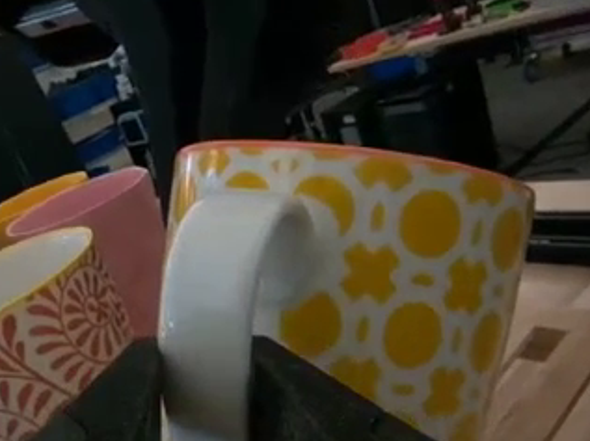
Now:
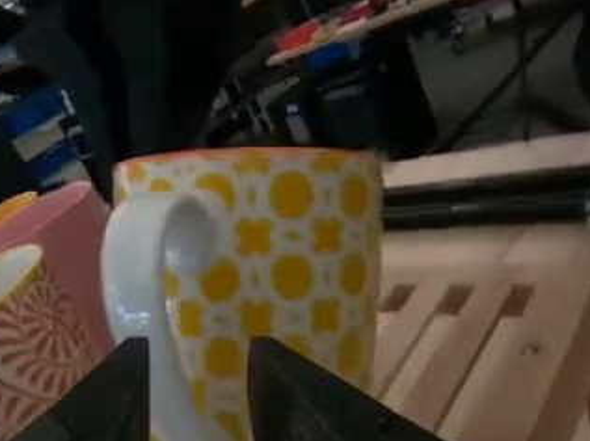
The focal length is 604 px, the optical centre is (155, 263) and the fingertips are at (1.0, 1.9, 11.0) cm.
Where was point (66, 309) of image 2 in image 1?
[112, 303]
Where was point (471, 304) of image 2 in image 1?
[562, 352]
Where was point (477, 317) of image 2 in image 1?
[569, 368]
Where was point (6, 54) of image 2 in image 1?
[63, 9]
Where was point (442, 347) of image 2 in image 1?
[525, 396]
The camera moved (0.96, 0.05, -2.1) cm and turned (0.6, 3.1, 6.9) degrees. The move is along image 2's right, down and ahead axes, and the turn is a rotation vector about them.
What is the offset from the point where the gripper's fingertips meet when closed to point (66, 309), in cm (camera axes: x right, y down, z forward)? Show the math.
In image 1: (112, 303)
Lens distortion: small
Corrected for the turn = (112, 303) rotated by (-0.6, -3.1, -6.9) degrees = (85, 316)
Disparity in x = 85 − 66 = 19 px
Pixels from centre = 85 − 155 = -70 px
Depth = (focal length × move right − pixels from centre × move ahead) / disparity = (604 × 0.96 − (-70) × (-2.1)) / 19 = (579.84 − 147) / 19 = 432.84 / 19 = 22.8 cm
Right of the camera = (x − centre x) × depth / focal length = (66 − 155) × 22.8 / 604 = -3.4 cm
Down from the camera = (y − centre y) × depth / focal length = (309 − 263) × 22.8 / 604 = 1.7 cm
From the fingertips = (right, down, depth) − fingertips = (-3.4, 1.7, 22.8) − (1.0, 1.9, 11.0) = (-4.4, -0.2, 11.8) cm
Would the fingertips close on that exact spot? no
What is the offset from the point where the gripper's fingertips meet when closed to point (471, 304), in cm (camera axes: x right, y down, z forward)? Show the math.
In image 1: (562, 352)
Lens distortion: small
Corrected for the turn = (562, 352) rotated by (-0.6, -3.1, -6.9) degrees = (524, 309)
Disparity in x = 524 − 471 = 53 px
Pixels from centre = 524 − 155 = 369 px
Depth = (focal length × move right − pixels from centre × move ahead) / disparity = (604 × 0.96 − 369 × (-2.1)) / 53 = (579.84 − (-774.9)) / 53 = 1354.74 / 53 = 25.6 cm
Right of the camera ≈ 13.5 cm
Down from the camera ≈ 1.8 cm
From the fingertips = (right, down, depth) − fingertips = (13.5, 1.8, 25.6) − (1.0, 1.9, 11.0) = (12.5, -0.1, 14.6) cm
Would the fingertips close on that exact spot? no
